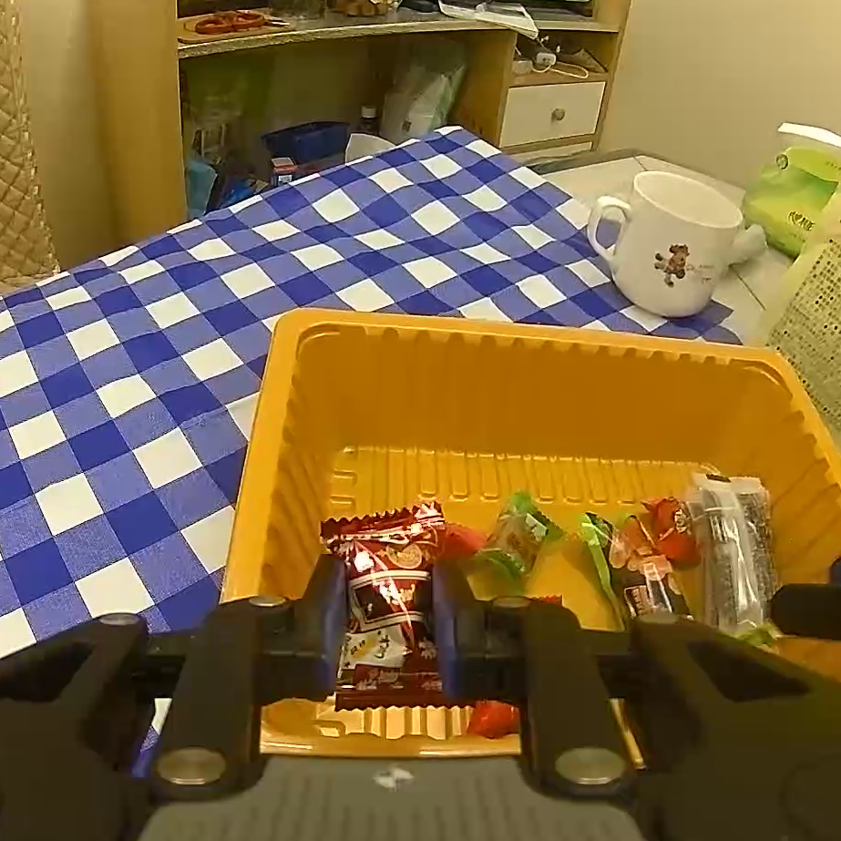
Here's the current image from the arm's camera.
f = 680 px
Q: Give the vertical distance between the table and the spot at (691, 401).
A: 3.7 cm
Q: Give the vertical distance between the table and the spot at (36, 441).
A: 0.0 cm
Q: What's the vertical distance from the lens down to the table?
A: 25.8 cm
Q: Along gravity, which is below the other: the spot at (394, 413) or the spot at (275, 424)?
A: The spot at (394, 413)
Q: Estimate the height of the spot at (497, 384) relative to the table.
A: 3.7 cm
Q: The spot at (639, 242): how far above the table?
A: 4.8 cm
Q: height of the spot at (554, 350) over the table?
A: 5.7 cm
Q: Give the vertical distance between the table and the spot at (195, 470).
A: 0.0 cm
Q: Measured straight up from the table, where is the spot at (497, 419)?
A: 1.8 cm
